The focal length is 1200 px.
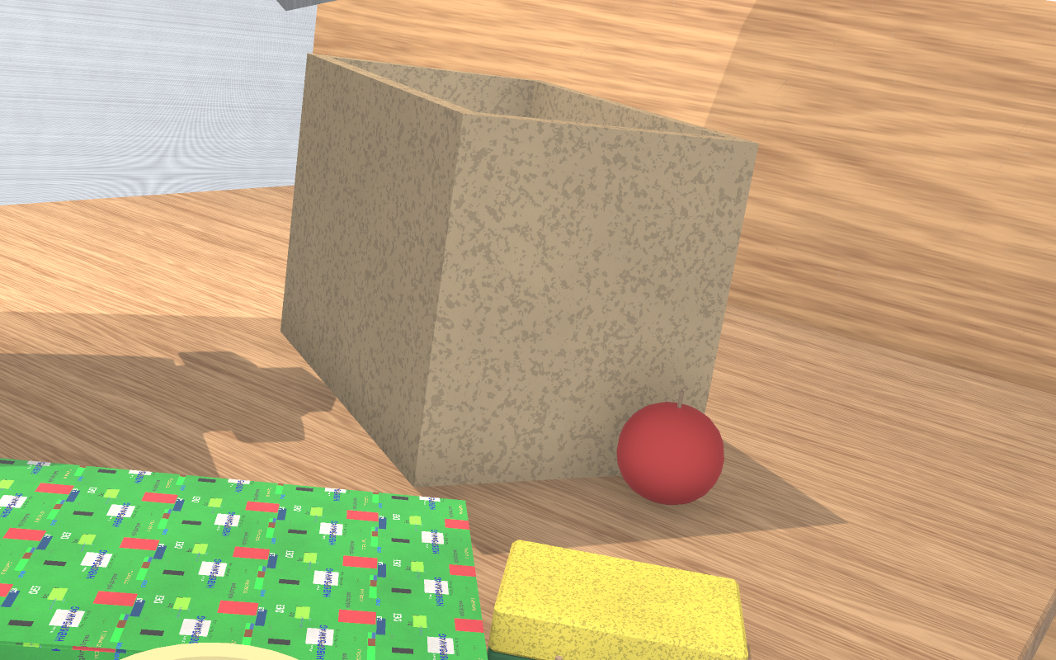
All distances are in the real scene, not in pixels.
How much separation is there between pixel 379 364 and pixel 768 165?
2.068 ft

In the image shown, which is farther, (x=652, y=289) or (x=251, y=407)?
(x=251, y=407)

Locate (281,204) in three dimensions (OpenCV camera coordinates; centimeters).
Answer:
(-29.9, -15.3, 145.1)

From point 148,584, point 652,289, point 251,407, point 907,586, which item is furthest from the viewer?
point 251,407

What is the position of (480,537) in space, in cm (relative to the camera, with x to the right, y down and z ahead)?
(-2.6, 11.3, 65.4)

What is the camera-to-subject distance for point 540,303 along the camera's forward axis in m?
0.704

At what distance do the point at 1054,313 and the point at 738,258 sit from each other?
31.8cm

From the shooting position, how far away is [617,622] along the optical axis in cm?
52.7

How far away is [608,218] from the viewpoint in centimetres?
70.7

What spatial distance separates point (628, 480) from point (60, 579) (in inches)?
13.36

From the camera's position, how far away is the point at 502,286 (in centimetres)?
69.0

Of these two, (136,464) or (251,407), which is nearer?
(136,464)

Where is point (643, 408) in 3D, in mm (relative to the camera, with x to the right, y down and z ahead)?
(71, 48, 733)

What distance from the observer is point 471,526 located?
2.182ft

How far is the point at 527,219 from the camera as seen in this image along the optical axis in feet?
2.241

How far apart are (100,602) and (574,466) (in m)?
0.331

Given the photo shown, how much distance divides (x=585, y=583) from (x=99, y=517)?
0.231 m

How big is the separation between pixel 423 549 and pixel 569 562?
2.82 inches

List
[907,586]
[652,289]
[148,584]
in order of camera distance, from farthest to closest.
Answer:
[652,289] → [907,586] → [148,584]

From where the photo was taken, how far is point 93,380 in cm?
79.3

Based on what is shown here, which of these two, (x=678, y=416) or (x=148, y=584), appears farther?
(x=678, y=416)

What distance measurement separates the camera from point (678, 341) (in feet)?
2.486

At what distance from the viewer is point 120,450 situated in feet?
2.276
